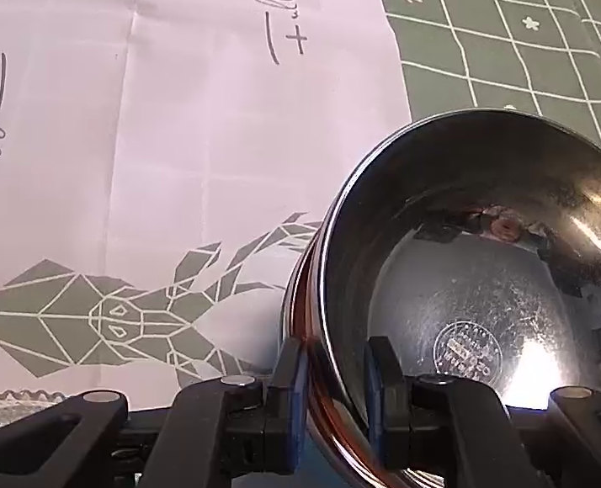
farther from camera: point 182,338 than point 344,28? Answer yes or no.
no
Estimate the distance from the camera to point 20,264. (Unit: cm) Digits only.
23.9
Now determine: point 533,191 or point 252,458, which is farther from the camera?
point 533,191
Tell me the distance from the viewpoint to point 305,241. (Unit: cm) Digits only.
28.1
13 centimetres: is point 218,281 farther than that from the camera? Answer yes or no.
yes
Measure point 182,338 to point 344,28, straight line. (Unit: cm) Digits only.
21.1
